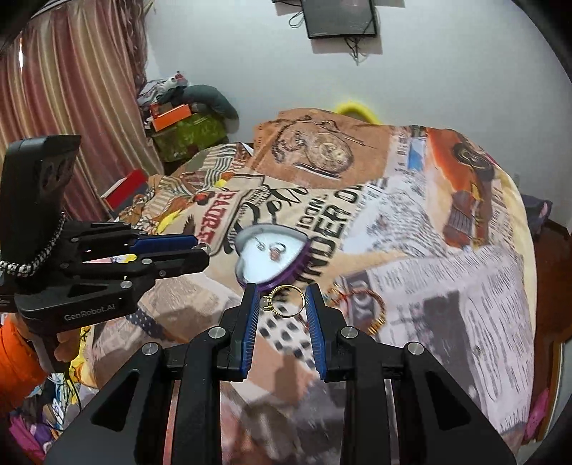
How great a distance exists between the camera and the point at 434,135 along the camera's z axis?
511 millimetres

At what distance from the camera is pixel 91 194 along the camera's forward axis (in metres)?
1.21

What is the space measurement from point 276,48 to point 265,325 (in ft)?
5.05

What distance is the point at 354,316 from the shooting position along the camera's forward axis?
0.617 ft

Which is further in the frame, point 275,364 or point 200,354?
point 275,364

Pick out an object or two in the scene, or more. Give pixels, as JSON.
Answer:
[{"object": "black screen", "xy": [340, 18]}, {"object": "stone", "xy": [266, 303]}, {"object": "ring", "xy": [276, 250]}]

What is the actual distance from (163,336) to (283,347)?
0.512ft

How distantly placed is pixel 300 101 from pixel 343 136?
0.92 metres

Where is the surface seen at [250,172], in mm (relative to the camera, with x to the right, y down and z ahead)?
(-73, -166, 556)

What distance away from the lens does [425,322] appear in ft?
0.57

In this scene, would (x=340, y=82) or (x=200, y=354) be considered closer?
(x=200, y=354)

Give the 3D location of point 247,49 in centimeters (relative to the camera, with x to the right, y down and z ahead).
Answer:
(-21.6, -128.2, 110.4)

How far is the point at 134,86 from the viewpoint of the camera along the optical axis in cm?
127.9

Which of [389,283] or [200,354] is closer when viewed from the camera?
[200,354]

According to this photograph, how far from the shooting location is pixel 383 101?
101.8 cm

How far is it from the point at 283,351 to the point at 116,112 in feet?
6.43

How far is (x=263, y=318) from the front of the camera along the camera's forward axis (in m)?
0.20

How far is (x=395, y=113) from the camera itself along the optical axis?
1026 mm
